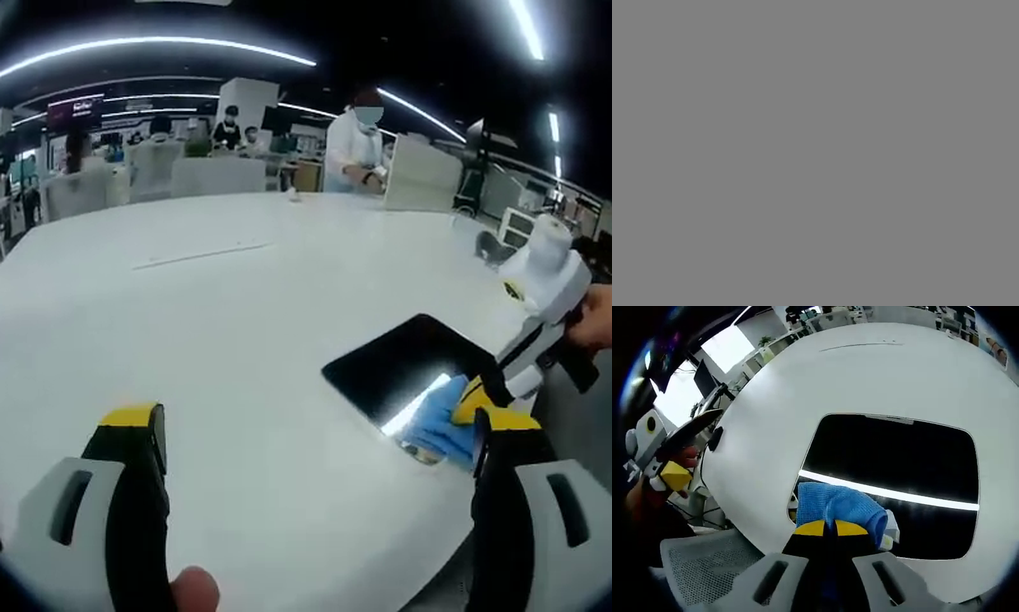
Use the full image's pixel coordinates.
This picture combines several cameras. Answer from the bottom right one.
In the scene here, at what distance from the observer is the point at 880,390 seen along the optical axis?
0.610 feet

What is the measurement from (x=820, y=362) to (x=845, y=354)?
0.078 m

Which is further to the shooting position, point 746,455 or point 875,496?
point 746,455

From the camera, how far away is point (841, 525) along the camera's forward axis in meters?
0.098

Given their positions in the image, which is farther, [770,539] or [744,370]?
[744,370]

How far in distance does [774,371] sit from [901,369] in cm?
48.8

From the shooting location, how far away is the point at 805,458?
182 mm

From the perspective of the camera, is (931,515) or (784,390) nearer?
(931,515)

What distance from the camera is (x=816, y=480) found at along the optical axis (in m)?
0.161

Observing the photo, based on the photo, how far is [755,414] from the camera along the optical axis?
1.044 ft

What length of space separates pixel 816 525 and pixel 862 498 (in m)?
0.046

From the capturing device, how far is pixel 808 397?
248 millimetres

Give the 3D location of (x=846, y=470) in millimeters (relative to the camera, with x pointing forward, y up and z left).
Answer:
(151, -10, -27)

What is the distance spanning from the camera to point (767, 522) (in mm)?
165

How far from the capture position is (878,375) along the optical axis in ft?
0.671

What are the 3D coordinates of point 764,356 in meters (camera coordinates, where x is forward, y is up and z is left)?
(2.686, 2.978, 1.643)

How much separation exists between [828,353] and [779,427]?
0.335 metres
